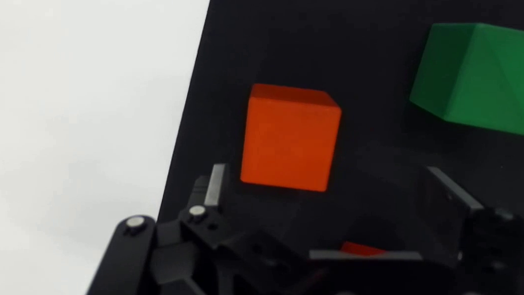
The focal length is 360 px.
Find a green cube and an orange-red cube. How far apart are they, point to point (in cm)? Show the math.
Green cube: pixel (497, 80), depth ≈ 18.1 cm
Orange-red cube: pixel (291, 138), depth ≈ 19.5 cm
Difference in the image plane ≈ 10.6 cm
Depth difference = 19.5 - 18.1 = 1.4 cm
Total distance = √(difference in the image plane² + depth difference²) = √(10.6² + 1.4²) = 10.7 cm
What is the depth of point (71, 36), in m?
0.246
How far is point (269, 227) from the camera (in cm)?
28.2
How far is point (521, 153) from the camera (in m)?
0.255
